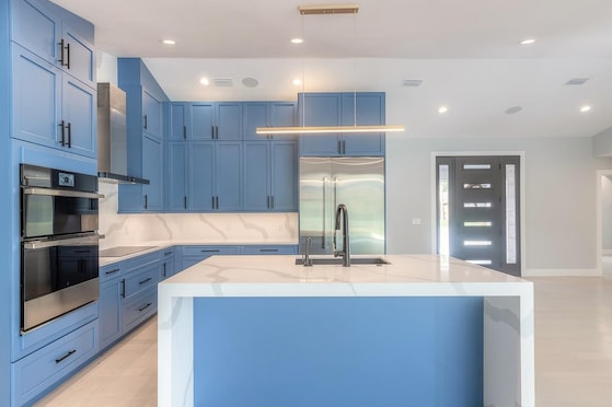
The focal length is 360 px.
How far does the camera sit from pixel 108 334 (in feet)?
10.5

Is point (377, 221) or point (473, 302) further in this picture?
point (377, 221)

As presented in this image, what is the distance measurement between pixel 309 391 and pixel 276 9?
8.78ft

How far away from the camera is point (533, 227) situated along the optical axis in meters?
6.78

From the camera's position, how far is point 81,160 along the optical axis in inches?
111

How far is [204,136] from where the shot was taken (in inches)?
199

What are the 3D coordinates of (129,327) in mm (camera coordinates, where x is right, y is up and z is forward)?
(-1778, -1253, 3590)

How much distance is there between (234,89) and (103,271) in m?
2.91

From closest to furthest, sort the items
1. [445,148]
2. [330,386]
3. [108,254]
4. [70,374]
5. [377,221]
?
[330,386] → [70,374] → [108,254] → [377,221] → [445,148]

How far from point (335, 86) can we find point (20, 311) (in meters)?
4.04

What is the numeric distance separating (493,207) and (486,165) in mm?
791

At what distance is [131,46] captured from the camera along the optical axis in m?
3.40

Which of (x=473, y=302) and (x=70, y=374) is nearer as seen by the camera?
(x=473, y=302)

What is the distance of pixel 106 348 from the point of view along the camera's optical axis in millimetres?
3270

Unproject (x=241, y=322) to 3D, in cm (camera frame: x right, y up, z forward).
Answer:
(-41, -75, 225)

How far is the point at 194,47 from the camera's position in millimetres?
3394

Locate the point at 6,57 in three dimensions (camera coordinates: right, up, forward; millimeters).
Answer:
(-1842, 897, 2191)

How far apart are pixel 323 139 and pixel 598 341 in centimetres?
360

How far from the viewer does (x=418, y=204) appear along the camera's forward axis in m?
6.70

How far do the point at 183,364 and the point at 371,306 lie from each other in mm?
1182

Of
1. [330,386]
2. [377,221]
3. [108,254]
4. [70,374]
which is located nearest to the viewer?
[330,386]

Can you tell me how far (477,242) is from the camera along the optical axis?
6.84 metres
